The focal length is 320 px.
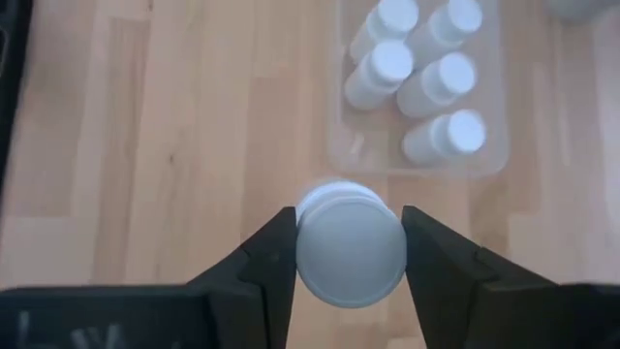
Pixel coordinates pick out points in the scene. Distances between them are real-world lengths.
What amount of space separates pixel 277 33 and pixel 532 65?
0.304 m

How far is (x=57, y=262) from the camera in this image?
0.246 metres

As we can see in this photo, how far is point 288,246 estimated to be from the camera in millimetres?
82

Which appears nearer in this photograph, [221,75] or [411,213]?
[411,213]

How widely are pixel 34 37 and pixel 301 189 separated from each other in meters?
0.263

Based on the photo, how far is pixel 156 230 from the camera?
0.866 ft

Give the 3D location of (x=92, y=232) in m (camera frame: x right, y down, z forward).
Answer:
(-0.177, 0.047, 0.254)

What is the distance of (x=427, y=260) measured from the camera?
0.070m

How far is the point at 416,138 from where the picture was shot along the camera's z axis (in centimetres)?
29.4

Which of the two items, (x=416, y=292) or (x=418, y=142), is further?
(x=418, y=142)

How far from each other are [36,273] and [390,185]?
310 mm

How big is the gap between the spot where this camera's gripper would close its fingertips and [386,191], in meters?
0.212

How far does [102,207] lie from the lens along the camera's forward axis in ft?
0.845

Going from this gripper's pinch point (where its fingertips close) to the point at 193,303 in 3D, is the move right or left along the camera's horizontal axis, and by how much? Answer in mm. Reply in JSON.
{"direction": "left", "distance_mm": 23}

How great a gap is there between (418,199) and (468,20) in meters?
0.168

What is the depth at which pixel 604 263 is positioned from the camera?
14.00 inches

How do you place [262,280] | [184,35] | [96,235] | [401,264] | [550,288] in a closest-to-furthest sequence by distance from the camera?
[550,288] → [262,280] → [401,264] → [96,235] → [184,35]

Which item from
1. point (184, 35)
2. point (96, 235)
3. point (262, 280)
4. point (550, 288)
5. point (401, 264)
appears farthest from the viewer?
point (184, 35)

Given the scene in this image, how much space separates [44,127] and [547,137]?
50.8 cm

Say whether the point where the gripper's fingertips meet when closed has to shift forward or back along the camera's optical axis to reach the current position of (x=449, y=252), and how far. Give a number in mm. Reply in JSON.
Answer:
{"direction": "back", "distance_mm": 37}

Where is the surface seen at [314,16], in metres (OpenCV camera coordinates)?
(0.005, -0.161, 0.320)

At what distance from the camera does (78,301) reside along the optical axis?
0.034 metres

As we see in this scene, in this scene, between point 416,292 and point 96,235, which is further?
point 96,235

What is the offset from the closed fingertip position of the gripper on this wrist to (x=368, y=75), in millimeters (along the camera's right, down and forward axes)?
(38, -100, 147)

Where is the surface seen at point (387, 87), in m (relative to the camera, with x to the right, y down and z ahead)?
(0.064, -0.071, 0.256)

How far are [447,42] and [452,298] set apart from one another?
276mm

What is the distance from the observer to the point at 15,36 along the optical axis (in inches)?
10.19
